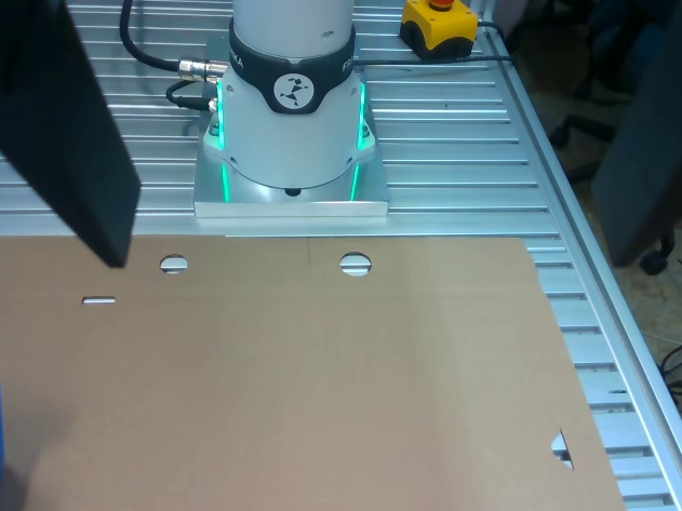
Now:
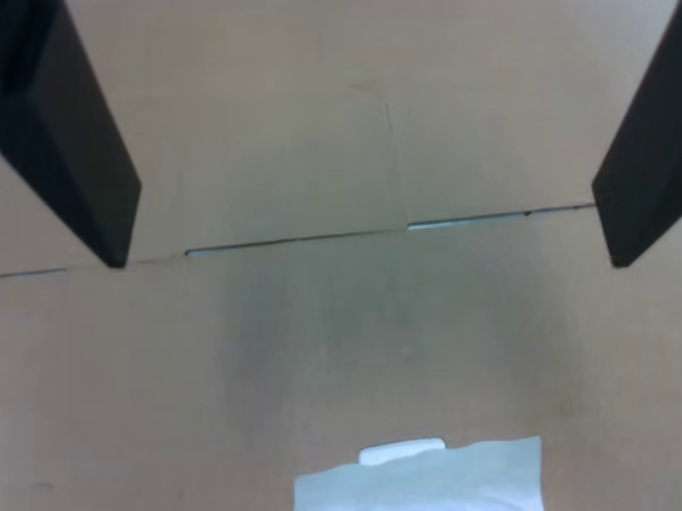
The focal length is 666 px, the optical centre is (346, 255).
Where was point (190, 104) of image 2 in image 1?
out of view
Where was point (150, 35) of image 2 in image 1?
out of view
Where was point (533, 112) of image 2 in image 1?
out of view
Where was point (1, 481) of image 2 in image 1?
out of view
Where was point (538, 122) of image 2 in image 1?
out of view
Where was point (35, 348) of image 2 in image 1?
out of view
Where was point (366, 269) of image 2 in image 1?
out of view
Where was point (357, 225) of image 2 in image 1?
out of view
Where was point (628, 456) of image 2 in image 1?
out of view
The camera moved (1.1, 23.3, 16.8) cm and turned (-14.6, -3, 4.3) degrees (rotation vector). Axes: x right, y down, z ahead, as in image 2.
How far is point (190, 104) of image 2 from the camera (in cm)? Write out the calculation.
In image 1: out of view, so can't triangulate
Depth by eye ≈ 28.7 cm
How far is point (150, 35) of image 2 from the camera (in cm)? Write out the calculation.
In image 1: out of view, so can't triangulate
Depth by eye ≈ 30.6 cm
